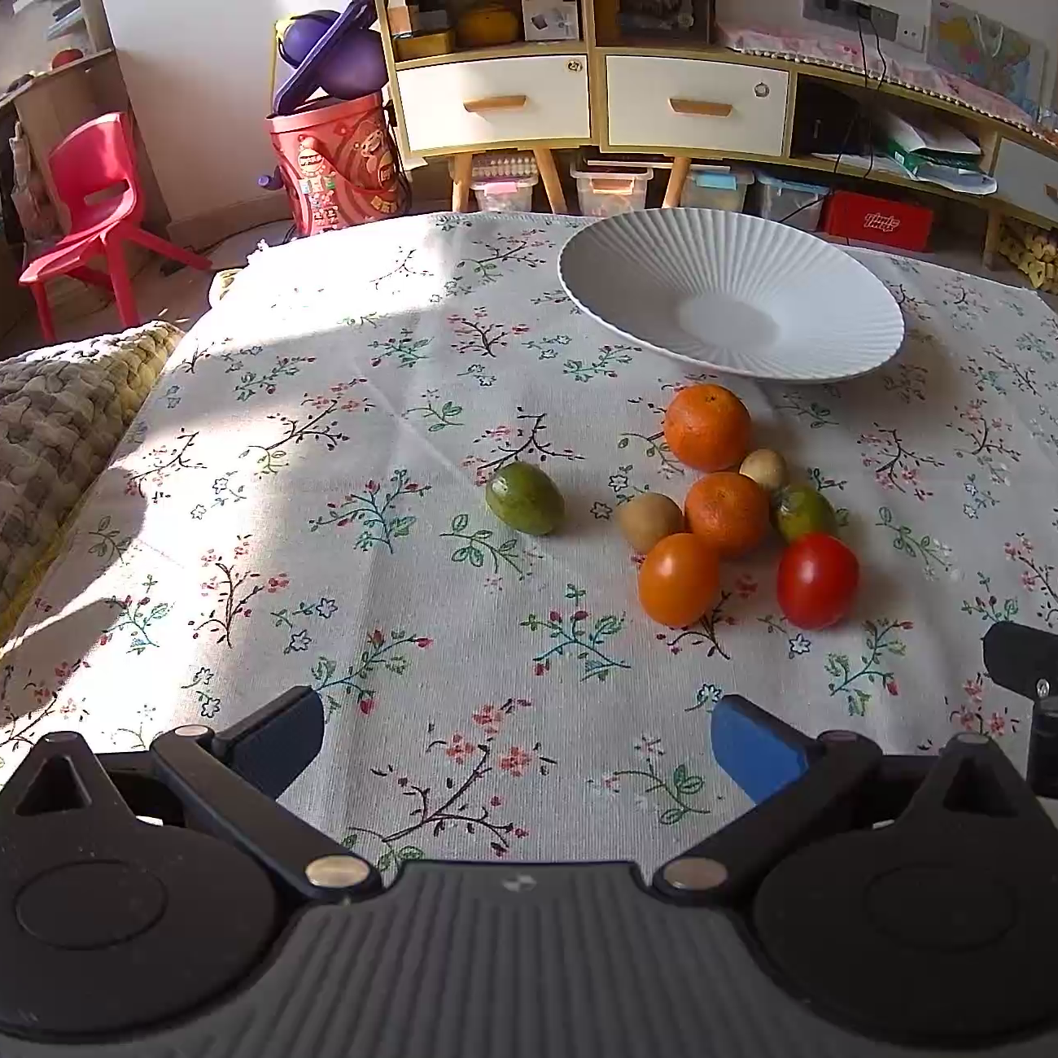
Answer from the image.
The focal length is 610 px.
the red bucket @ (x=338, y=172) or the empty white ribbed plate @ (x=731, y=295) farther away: red bucket
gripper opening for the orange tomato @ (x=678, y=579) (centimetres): 3.1
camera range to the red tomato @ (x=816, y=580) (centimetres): 20.7
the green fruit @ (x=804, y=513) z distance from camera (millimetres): 229
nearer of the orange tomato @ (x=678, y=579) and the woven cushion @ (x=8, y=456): orange tomato
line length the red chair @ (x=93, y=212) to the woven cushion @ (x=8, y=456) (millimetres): 1260
